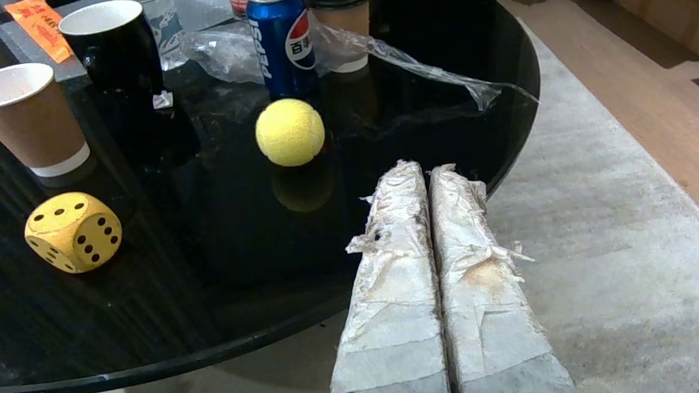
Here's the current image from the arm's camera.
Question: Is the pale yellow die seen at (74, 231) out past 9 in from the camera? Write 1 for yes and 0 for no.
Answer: 1

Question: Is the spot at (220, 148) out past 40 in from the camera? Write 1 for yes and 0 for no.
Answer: 0

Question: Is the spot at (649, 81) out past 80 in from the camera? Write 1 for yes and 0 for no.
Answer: 0

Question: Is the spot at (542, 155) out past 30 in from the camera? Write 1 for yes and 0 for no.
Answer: 1

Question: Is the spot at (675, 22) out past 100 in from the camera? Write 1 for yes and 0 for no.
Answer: 0

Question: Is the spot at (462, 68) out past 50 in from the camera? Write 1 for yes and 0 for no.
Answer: 0

